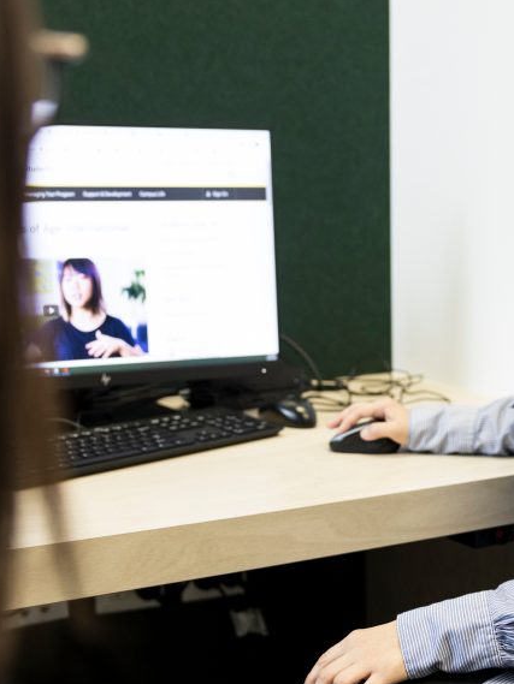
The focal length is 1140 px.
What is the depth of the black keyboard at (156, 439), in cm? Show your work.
Endpoints: (59, 450), (281, 427)
Actual span ~ 29.3 cm
Span in the image = sqrt((281 - 59)**2 + (450 - 427)**2) = 223 px
Depth = focal length * actual span / span in the image = 1140 * 29.3 / 223 = 149.8 cm
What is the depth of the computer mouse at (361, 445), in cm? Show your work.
Endpoints: (328, 444), (400, 444)
Actual span ~ 9.6 cm
Span in the image = 400 - 328 = 72 px
Depth = focal length * actual span / span in the image = 1140 * 9.6 / 72 = 152.0 cm
